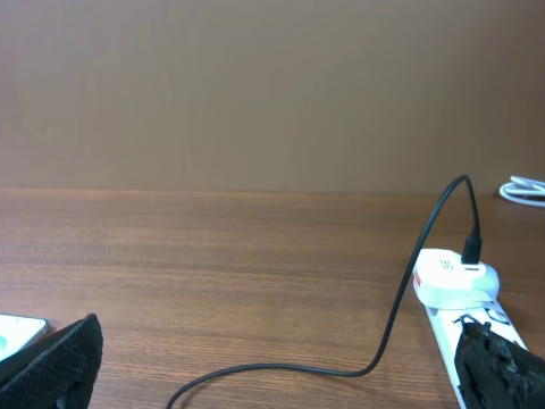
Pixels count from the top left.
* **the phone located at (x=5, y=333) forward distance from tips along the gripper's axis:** 0.185 meters
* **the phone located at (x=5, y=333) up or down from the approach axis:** down
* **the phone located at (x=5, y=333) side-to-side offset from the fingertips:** 0.258 meters to the left
